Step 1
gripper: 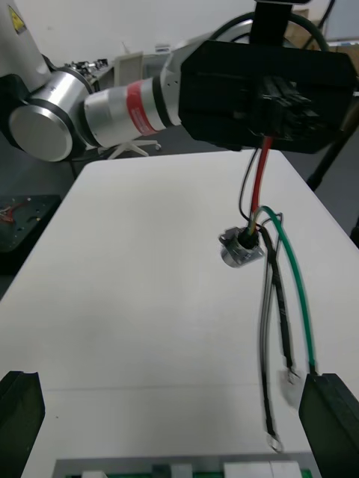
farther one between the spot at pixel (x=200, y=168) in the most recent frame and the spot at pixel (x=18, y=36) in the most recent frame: The spot at pixel (x=200, y=168) in the most recent frame.
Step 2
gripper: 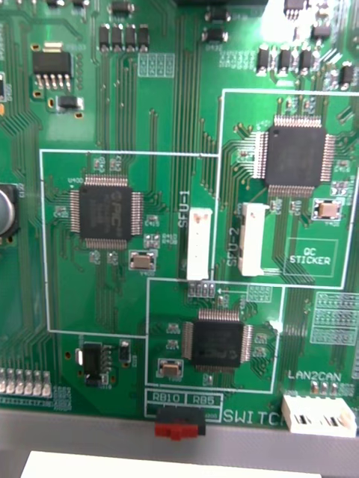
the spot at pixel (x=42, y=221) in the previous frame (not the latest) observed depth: 199.1 centimetres.
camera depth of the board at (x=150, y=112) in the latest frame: 5.2 centimetres.
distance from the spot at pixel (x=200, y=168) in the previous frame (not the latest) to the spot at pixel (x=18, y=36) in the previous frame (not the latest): 75.1 centimetres.
